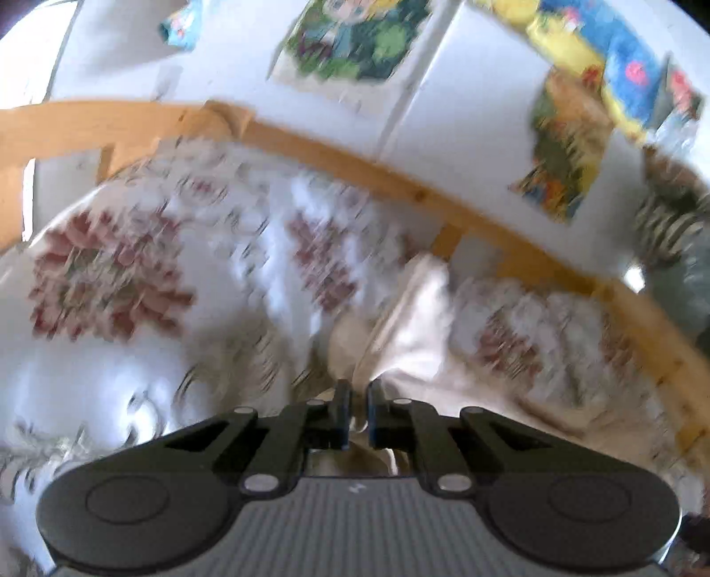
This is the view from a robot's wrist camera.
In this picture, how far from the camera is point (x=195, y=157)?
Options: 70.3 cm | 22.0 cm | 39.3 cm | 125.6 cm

39.3 cm

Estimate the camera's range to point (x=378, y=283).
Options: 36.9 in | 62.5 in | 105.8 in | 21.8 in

21.8 in

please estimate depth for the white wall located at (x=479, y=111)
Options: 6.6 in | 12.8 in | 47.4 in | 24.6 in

24.6 in

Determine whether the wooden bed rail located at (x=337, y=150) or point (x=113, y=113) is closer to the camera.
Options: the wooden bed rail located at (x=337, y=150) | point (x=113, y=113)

point (x=113, y=113)

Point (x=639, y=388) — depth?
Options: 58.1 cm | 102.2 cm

58.1 cm

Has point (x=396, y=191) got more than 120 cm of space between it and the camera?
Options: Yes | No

No

